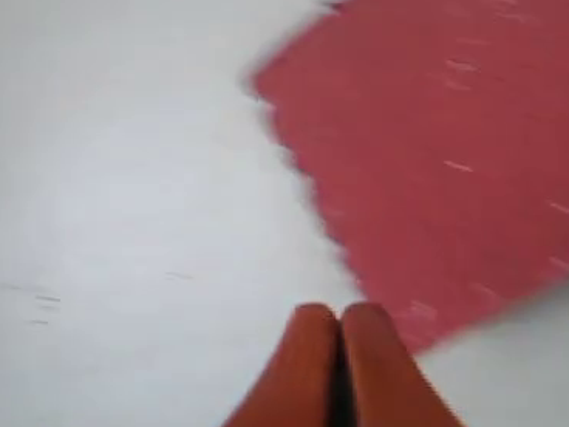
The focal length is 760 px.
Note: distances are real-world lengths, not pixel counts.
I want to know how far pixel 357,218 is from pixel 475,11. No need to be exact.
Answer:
approx. 7 centimetres
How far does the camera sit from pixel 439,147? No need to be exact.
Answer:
approx. 23 centimetres
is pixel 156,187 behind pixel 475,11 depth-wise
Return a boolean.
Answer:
true
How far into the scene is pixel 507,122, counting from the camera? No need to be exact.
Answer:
approx. 22 centimetres
